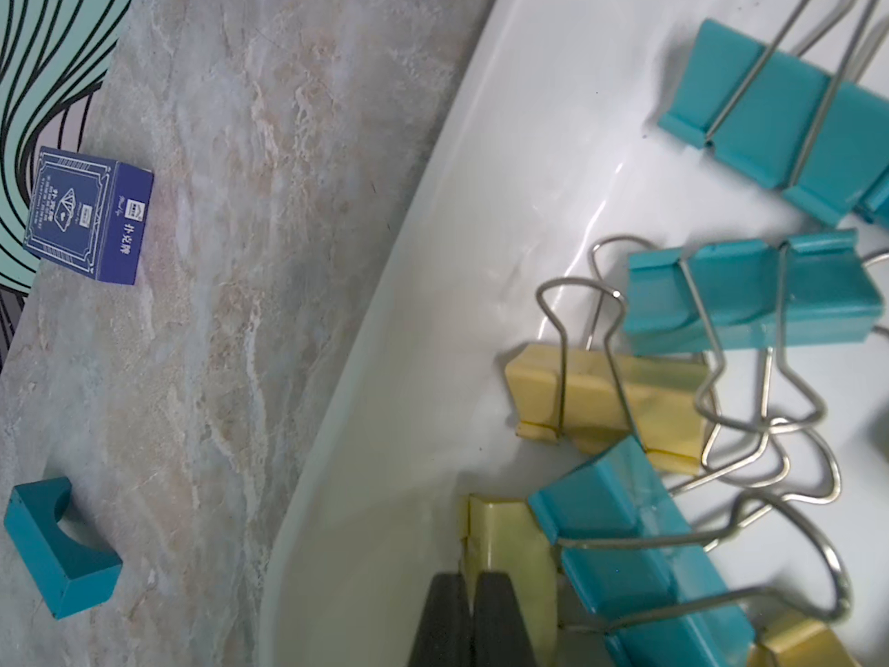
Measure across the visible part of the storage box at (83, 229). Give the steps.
Actual size ≈ 5.9 cm
Edges: (76, 270), (98, 157)
Size in the image = √((98 - 76)² + (270 - 157)²) = 115 px
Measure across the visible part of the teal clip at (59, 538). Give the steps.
Actual size ≈ 7.9 cm
Edges: (30, 483), (95, 604)
Size in the image = √((95 - 30)² + (604 - 483)²) = 137 px
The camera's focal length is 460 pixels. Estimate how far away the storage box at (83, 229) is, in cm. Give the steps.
Depth = focal length · actual size / size in the image = 460 · 5.9 / 115 = 23.6 cm
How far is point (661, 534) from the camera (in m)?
0.11
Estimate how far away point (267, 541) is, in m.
0.20
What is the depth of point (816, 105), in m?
0.10
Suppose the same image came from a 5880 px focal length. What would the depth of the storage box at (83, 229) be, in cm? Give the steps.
Depth = focal length · actual size / size in the image = 5880 · 5.9 / 115 = 301.7 cm
